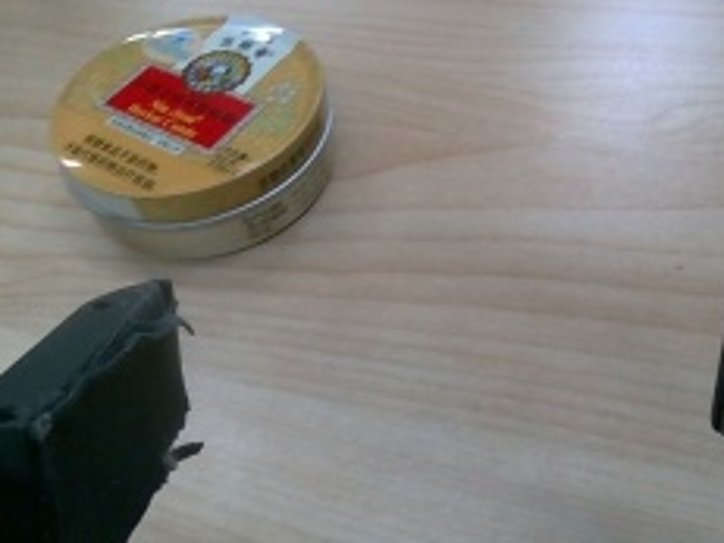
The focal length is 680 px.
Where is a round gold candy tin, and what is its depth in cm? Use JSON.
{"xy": [189, 133], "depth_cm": 16.2}
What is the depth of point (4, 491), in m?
0.06
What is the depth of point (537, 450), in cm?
13.3
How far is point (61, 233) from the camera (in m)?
0.18
